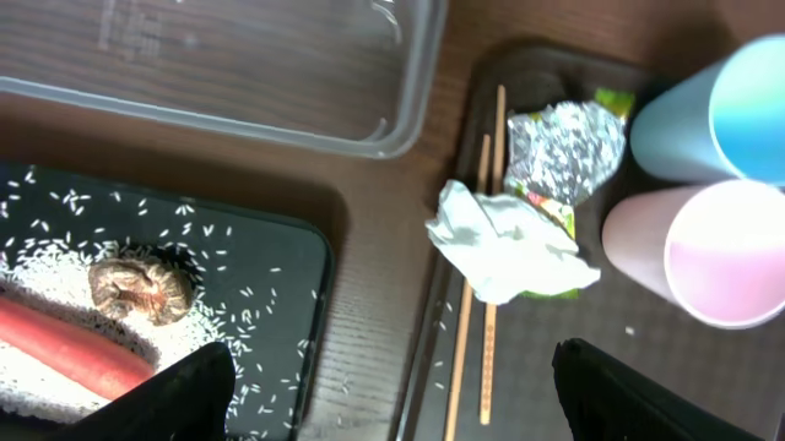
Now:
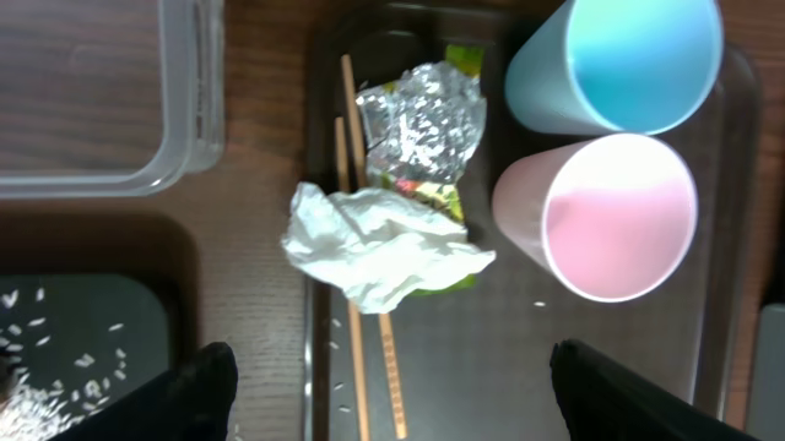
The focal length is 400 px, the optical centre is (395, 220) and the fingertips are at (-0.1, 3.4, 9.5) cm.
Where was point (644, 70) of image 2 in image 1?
[772, 134]
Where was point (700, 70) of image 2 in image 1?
out of view
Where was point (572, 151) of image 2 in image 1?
[697, 190]
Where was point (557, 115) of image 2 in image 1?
[683, 161]
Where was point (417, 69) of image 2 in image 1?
[559, 105]
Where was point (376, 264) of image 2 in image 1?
[503, 259]
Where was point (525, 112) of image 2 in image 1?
[647, 155]
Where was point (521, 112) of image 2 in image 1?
[643, 155]
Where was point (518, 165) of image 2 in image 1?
[634, 200]
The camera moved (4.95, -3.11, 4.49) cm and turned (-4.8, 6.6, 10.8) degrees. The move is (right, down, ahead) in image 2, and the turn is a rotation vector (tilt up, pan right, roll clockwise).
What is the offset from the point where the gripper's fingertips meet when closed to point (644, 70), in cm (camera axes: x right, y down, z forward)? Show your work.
Same point in image 1: (772, 134)
Lens distortion: small
Without the rotation = (772, 134) rotated by (4.8, -6.6, -10.8) degrees = (679, 47)
Parallax in x = 679 - 644 = 35 px
Pixels from centre = 679 - 395 = 284 px
Depth = (focal length * move right - pixels from centre * move ahead) / parallax = (400 * 4.95 - 284 * 4.49) / 35 = (1980 - 1275.16) / 35 = 704.84 / 35 = 20.1 cm
Right of the camera: about 12.7 cm
Down from the camera: about -7.6 cm
Offset = (right, down, depth) - fingertips = (12.7, -7.6, 20.1) - (-0.1, 3.4, 9.5) = (12.8, -11.0, 10.6) cm
Between the fingers? no
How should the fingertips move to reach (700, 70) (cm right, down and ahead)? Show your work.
Same point in image 1: out of view, so can't triangulate
Depth by eye: about 18.2 cm
Right of the camera: about 14.1 cm
Down from the camera: about -7.0 cm
Offset = (right, down, depth) - fingertips = (14.1, -7.0, 18.2) - (-0.1, 3.4, 9.5) = (14.2, -10.4, 8.7) cm
Between the fingers? no
